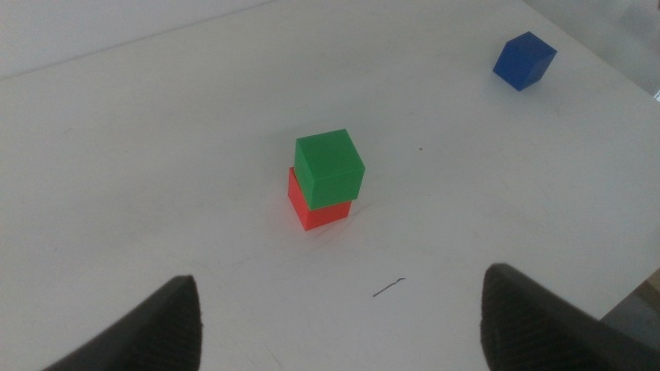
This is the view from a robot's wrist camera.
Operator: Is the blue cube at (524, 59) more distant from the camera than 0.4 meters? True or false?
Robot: True.
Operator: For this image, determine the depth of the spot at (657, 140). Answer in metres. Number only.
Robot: 0.625
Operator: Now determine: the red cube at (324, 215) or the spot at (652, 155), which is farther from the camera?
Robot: spot at (652, 155)
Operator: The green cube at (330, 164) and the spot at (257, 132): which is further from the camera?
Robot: spot at (257, 132)
